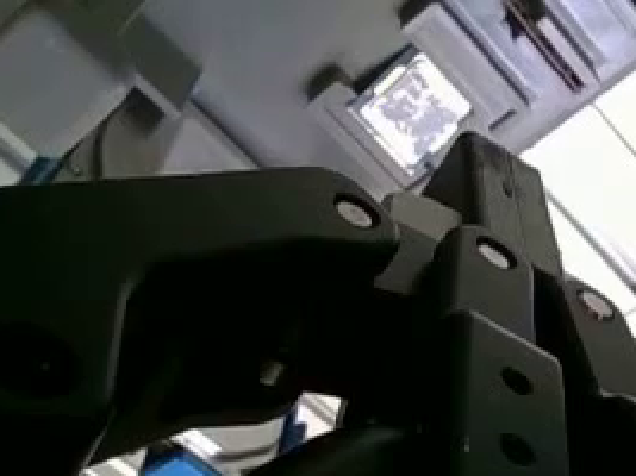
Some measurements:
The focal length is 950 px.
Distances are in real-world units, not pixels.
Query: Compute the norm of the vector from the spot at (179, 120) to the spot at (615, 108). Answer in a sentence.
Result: The real-world distance between the spot at (179, 120) and the spot at (615, 108) is approximately 16.9 cm.
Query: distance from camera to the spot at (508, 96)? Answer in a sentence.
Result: In camera coordinates, the spot at (508, 96) has a depth of 35.0 cm.
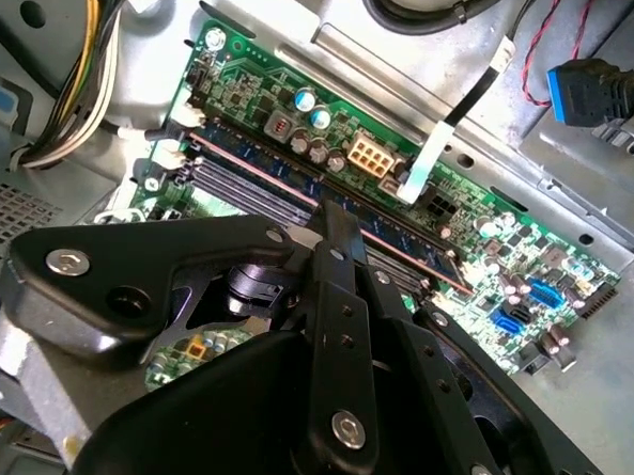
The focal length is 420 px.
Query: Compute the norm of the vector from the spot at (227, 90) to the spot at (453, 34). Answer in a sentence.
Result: The real-world distance between the spot at (227, 90) and the spot at (453, 34) is approximately 10.2 cm.
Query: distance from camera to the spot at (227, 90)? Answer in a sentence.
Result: In camera coordinates, the spot at (227, 90) has a depth of 18.2 cm.
